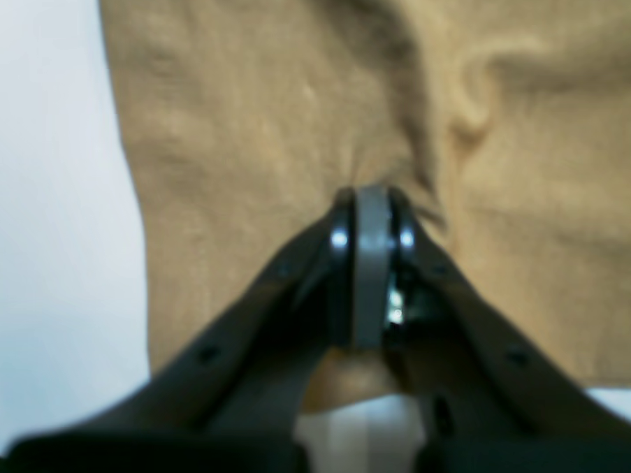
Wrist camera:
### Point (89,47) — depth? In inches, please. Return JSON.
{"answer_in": 5.0}

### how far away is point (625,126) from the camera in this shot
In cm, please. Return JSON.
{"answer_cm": 11.6}

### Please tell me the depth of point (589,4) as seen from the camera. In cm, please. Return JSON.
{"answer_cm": 10.4}

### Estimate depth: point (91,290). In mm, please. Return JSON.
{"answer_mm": 148}

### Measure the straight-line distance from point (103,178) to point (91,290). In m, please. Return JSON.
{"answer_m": 0.041}

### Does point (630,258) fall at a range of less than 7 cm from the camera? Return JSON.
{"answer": false}

